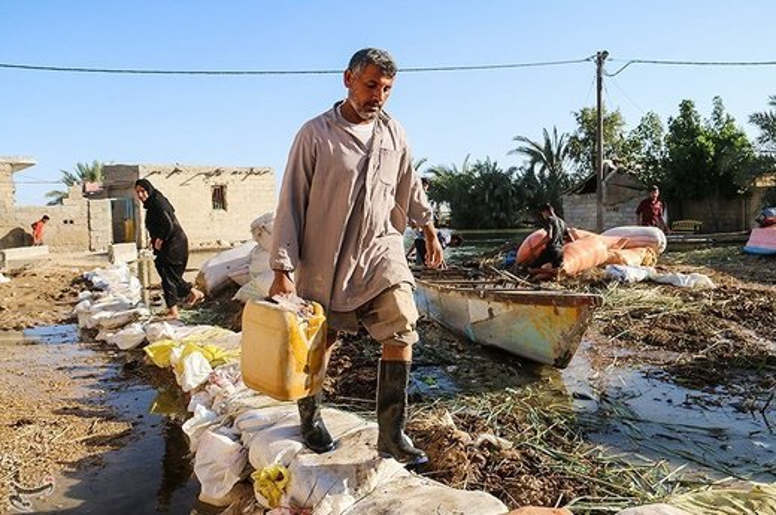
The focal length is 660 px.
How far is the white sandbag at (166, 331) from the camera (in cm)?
531.2
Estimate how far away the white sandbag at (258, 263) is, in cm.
730.5
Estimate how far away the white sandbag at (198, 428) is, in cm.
315.0
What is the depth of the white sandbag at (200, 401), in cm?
356.6
